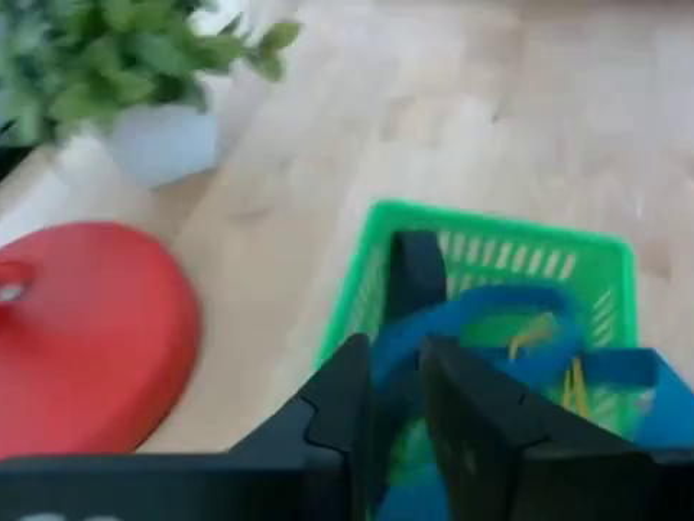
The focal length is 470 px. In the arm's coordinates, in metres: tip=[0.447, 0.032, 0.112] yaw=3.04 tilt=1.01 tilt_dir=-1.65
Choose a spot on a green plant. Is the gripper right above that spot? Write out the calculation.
Green plant: at (91, 58)
Spot straight below the gripper: (387, 462)
Offset right in the picture ≈ -0.127 m
Offset up in the picture ≈ 0.153 m
Picture right, in the arm's axes = (cos(yaw), sin(yaw)) = (cos(3.04), sin(3.04)) = (-0.995, 0.101)
Picture up, in the arm's axes = (-sin(yaw), cos(yaw)) = (-0.101, -0.995)
Move = offset right · picture right + offset up · picture up = -0.127 · (-0.995, 0.101) + 0.153 · (-0.101, -0.995) = (0.111, -0.165) m
Target = tip + move = (0.447, 0.032) + (0.111, -0.165) = (0.558, -0.133) m
Distance to move = √(0.111² + (-0.165)²) = 0.199 m
Lined up (within 0.02 m)? 0.199 ≥ 0.02, so no
